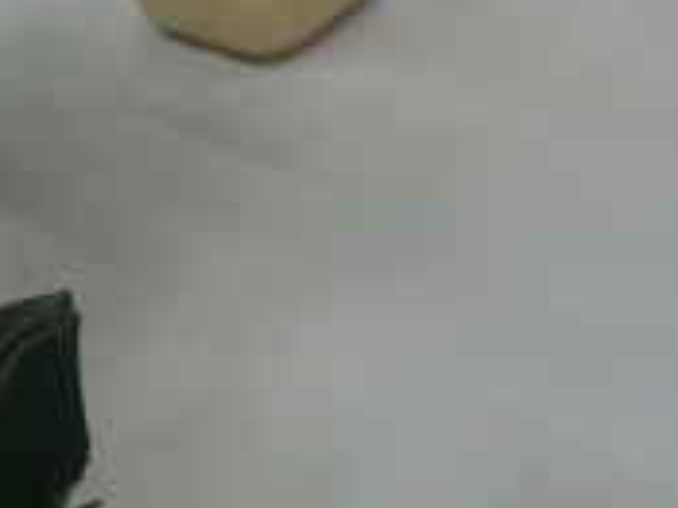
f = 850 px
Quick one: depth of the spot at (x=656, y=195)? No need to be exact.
26 centimetres.
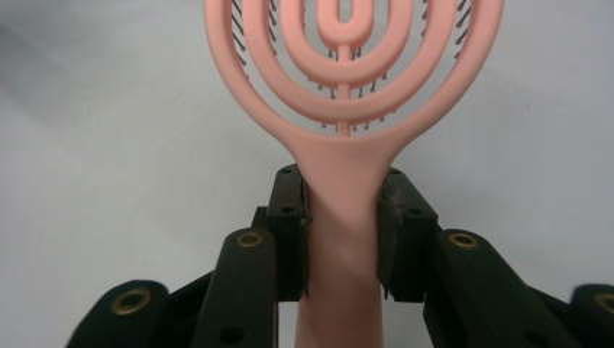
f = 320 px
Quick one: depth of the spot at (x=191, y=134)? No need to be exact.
21 centimetres.
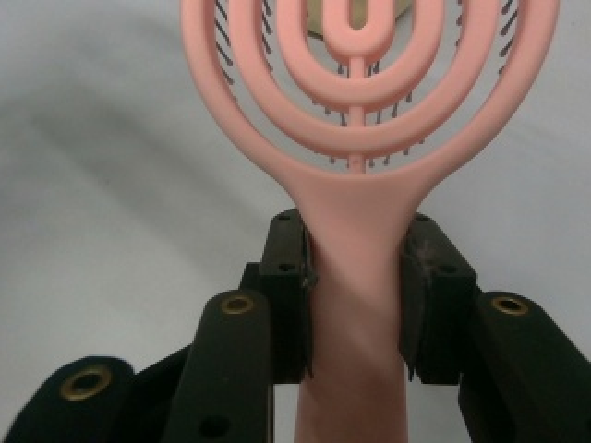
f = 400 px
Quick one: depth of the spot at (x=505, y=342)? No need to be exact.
5 centimetres.
